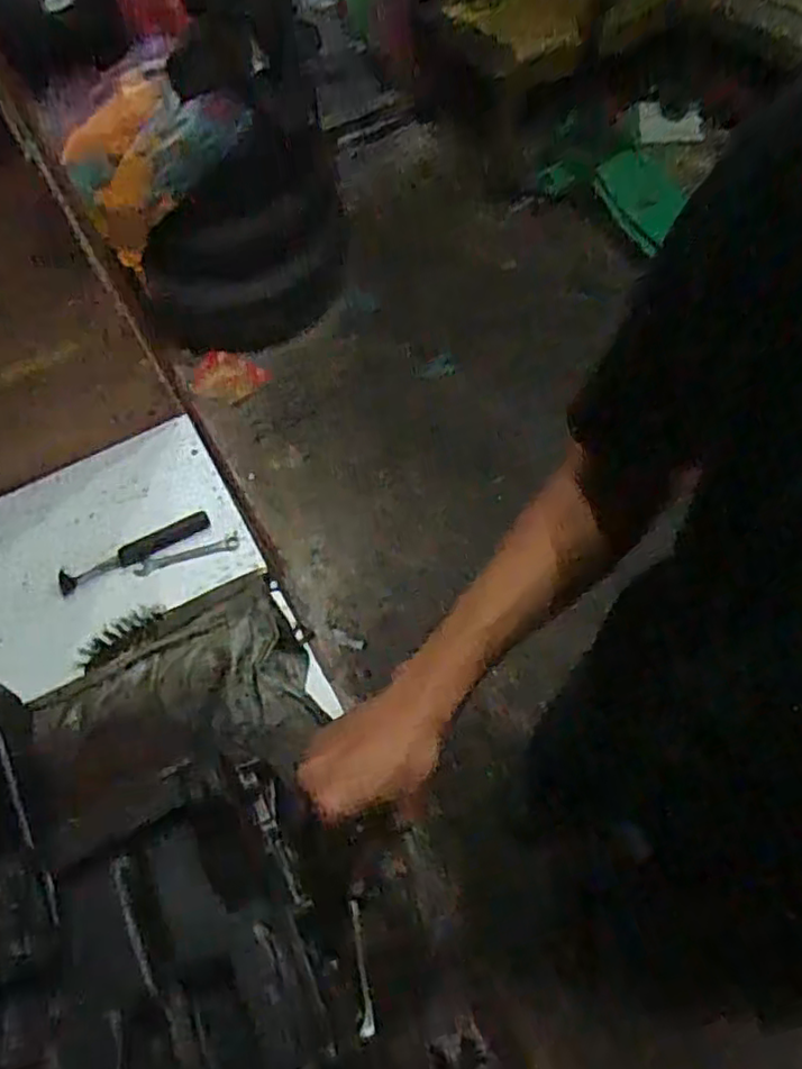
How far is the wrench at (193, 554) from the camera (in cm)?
83.8
